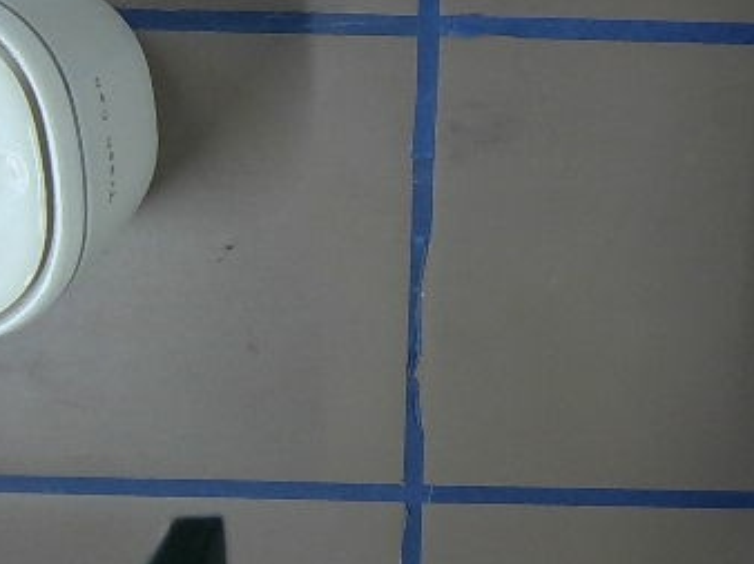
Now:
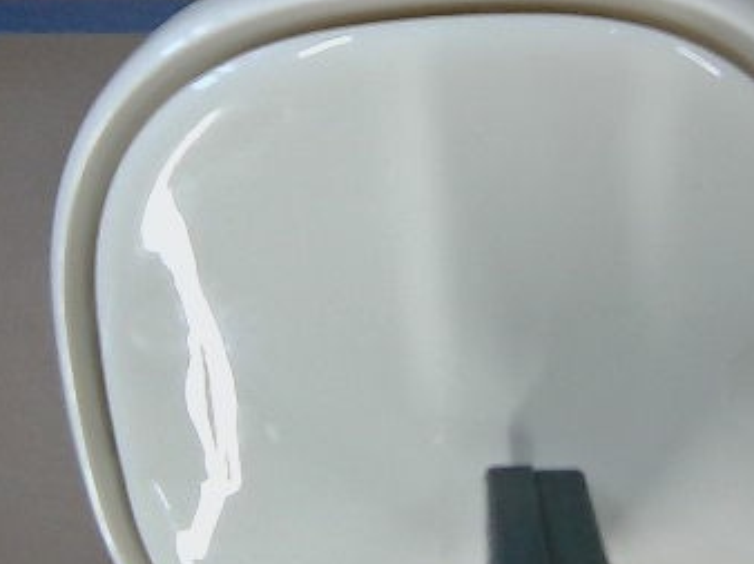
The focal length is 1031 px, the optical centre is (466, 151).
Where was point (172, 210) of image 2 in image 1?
out of view
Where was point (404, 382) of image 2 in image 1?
out of view
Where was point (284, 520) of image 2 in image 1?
out of view
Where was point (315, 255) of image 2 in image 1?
out of view
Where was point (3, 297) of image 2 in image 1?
out of view
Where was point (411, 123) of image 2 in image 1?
out of view
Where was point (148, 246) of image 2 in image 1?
out of view
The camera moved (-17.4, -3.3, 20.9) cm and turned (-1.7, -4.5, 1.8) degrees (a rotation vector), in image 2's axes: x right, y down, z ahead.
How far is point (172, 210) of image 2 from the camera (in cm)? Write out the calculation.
Match in image 1: out of view, so can't triangulate
Estimated depth ≈ 15.4 cm
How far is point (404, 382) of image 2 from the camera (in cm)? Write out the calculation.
Match in image 1: out of view, so can't triangulate
Estimated depth ≈ 16.1 cm
